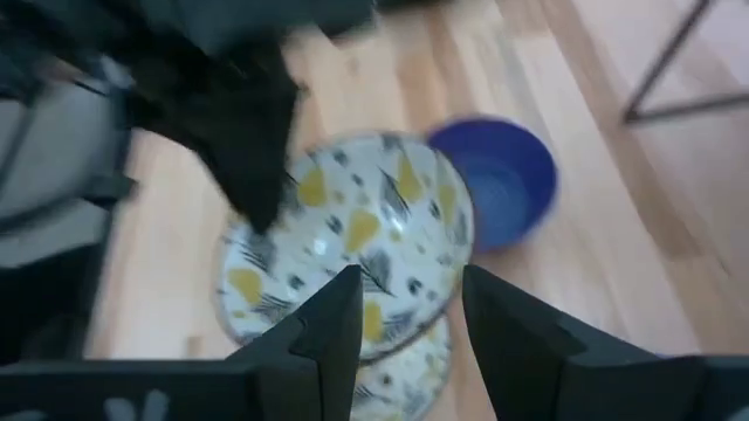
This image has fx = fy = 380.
How far away along the pointing direction is the blue bowl seen at x=500, y=157 from the gripper fingertips?
[a] 0.546 meters
[b] 0.357 meters
[c] 0.152 meters
[d] 0.233 meters
[d]
What is the separation between the fingertips and the patterned bowl seen at x=378, y=211?
[a] 0.045 meters
[b] 0.022 meters
[c] 0.011 meters
[d] 0.089 meters
[d]
Which way is the blue bowl seen at x=500, y=157 from the fingertips, left or right, and how far?
[a] 0.098 meters to the right
[b] 0.098 meters to the left
[a]
